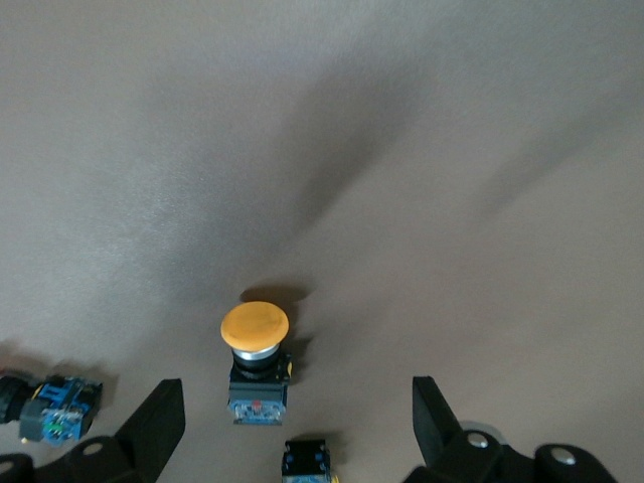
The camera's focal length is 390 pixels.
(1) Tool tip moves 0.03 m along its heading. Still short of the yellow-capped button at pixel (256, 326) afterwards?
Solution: yes
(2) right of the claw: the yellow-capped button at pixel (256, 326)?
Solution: no
